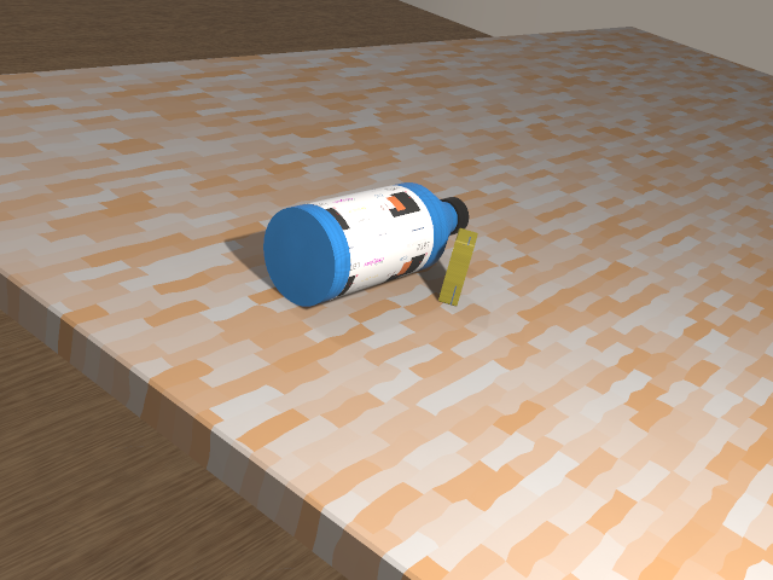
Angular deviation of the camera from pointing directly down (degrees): 63
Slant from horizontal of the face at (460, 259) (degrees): 90
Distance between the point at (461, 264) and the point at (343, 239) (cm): 10.5
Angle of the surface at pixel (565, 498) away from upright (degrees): 90
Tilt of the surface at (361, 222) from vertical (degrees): 56
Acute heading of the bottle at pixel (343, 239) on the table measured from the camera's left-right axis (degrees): 49
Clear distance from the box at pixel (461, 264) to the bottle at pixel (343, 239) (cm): 0.6
